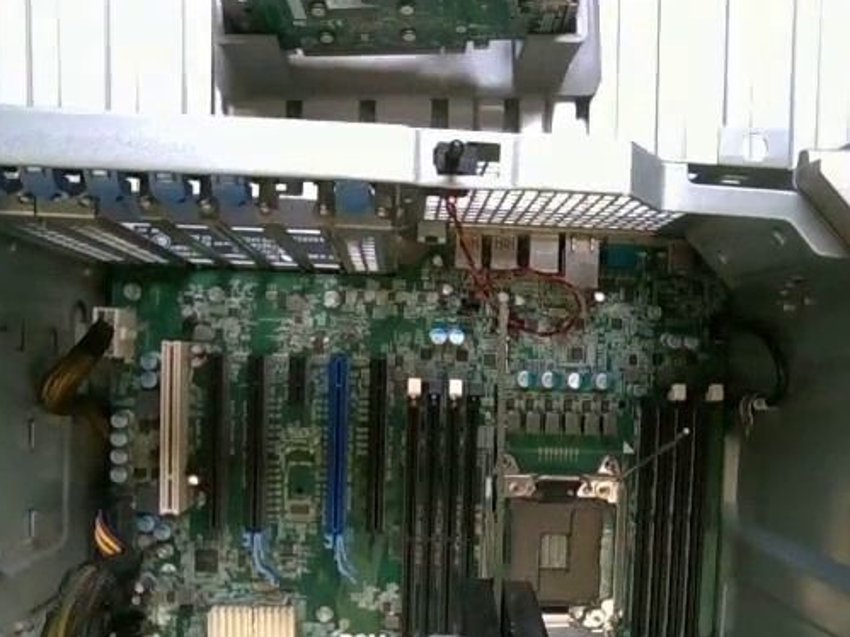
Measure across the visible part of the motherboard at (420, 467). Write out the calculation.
True size ≈ 31.8 cm
Endpoints: (110, 482), (716, 453)
Size in the image = √((716 − 110)² + (482 − 453)²) = 607 px
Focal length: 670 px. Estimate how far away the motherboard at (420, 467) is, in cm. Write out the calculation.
Depth = focal length × true size ÷ size in the image = 670 × 31.8 ÷ 607 = 35.1 cm
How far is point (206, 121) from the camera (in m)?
0.19
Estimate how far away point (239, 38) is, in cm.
31.5
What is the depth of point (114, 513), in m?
0.32
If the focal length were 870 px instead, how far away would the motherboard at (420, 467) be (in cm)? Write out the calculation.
Depth = focal length × true size ÷ size in the image = 870 × 31.8 ÷ 607 = 45.6 cm
